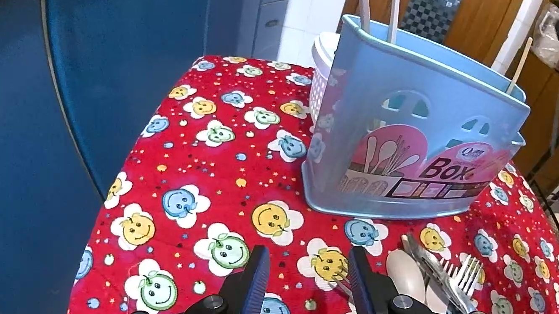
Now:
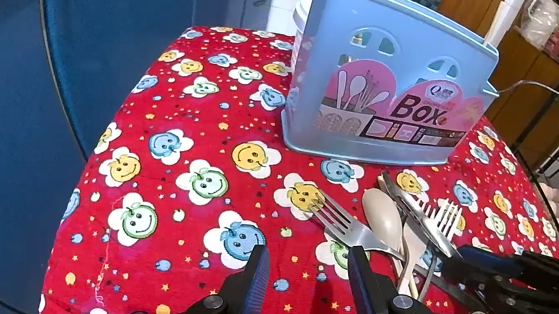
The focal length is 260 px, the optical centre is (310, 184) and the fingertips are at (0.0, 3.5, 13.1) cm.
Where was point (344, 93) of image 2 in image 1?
[373, 158]
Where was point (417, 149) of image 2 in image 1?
[442, 202]
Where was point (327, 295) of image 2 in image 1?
out of view
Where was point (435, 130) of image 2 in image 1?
[461, 184]
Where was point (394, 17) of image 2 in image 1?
[429, 77]
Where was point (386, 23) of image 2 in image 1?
[421, 84]
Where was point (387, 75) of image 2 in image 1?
[419, 139]
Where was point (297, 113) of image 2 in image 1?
[321, 172]
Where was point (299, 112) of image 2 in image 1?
[323, 171]
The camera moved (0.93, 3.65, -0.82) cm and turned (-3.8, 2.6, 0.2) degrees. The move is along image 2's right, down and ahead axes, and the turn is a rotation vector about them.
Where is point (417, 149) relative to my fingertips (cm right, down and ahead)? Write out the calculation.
Same point in image 1: (442, 202)
Lens distortion: too large to triangulate
Depth by eye ≈ 23.8 cm
Right of the camera ≈ 10.5 cm
Down from the camera ≈ -3.5 cm
Offset = (right, down, depth) - fingertips = (10.5, -3.5, 23.8) - (0.0, 3.5, 13.1) = (10.5, -7.0, 10.7) cm
Would the fingertips close on that exact spot? no
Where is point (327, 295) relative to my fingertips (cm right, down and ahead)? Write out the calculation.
Same point in image 1: out of view, so can't triangulate
Depth by eye ≈ 15.2 cm
Right of the camera ≈ 1.0 cm
Down from the camera ≈ 6.9 cm
Offset = (right, down, depth) - fingertips = (1.0, 6.9, 15.2) - (0.0, 3.5, 13.1) = (1.0, 3.4, 2.1) cm
Would the fingertips close on that exact spot? no
